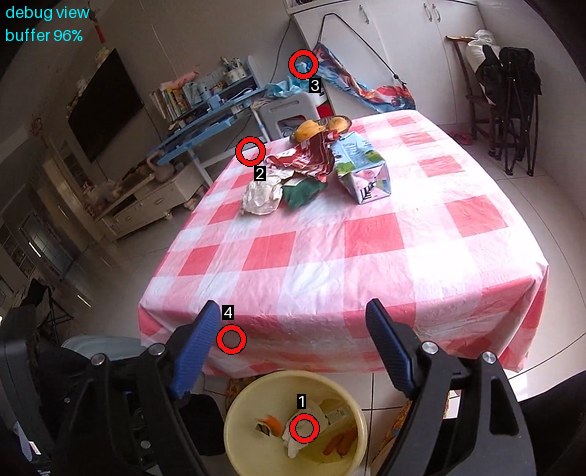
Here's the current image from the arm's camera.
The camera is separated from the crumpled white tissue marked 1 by thirty-seven centimetres.
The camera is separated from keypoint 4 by twenty-six centimetres.
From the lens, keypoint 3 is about ninety-two centimetres away.
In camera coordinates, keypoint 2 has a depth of fifty-seven centimetres.
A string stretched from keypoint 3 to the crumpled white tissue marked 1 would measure one hundred forty-eight centimetres.
